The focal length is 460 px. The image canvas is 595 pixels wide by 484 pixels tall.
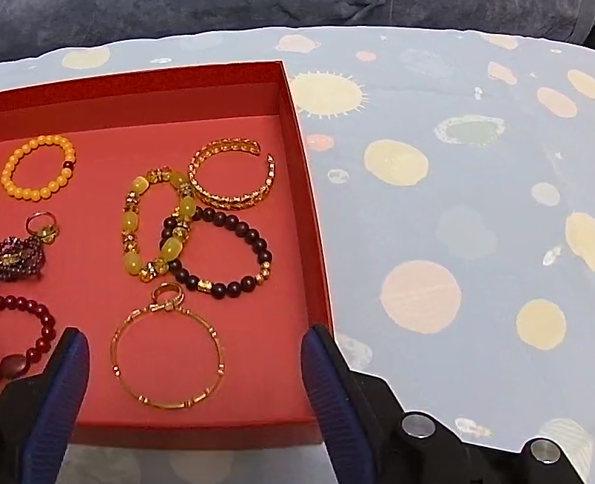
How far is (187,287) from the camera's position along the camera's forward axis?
0.246 m

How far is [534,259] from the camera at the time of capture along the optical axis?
0.272 meters

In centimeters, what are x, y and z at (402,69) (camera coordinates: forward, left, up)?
(39.5, -10.2, 15.5)

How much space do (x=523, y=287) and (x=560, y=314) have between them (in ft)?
0.101

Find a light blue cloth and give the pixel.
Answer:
(525, 245)

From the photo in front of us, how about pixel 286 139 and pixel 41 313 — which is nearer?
pixel 41 313

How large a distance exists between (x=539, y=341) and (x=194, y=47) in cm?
38.1

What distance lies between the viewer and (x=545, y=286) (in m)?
0.261

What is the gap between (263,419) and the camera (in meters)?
0.207

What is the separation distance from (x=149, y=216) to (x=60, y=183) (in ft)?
0.243

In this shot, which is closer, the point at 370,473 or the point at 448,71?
the point at 370,473

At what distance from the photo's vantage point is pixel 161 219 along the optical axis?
275 millimetres

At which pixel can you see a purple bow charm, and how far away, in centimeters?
(5, 265), 23.3 centimeters

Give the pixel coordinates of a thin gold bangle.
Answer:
(168,356)

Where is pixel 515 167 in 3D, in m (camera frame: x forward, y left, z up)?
(0.323, -0.171, 0.054)

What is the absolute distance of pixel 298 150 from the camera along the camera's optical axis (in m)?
0.259

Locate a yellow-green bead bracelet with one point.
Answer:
[157,224]

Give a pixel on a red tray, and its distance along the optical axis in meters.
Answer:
(311, 216), 0.224 meters

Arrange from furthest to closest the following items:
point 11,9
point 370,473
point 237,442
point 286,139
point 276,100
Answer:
point 11,9 → point 276,100 → point 286,139 → point 237,442 → point 370,473

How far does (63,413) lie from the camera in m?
0.085

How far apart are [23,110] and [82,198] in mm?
97

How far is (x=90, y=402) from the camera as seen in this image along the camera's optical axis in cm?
20.2

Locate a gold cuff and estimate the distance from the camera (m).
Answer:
(233, 173), 0.301 m
